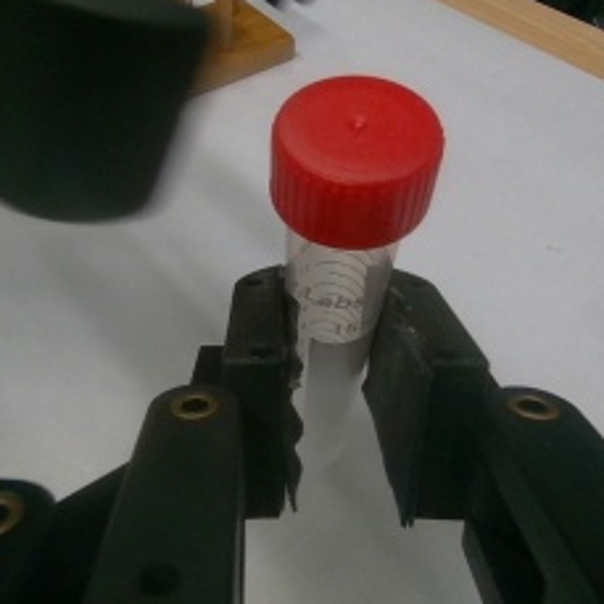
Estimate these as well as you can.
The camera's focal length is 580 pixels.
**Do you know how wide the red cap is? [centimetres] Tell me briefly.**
Around 1.6 cm across.

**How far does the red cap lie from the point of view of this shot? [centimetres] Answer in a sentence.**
I'd estimate 5.6 cm.

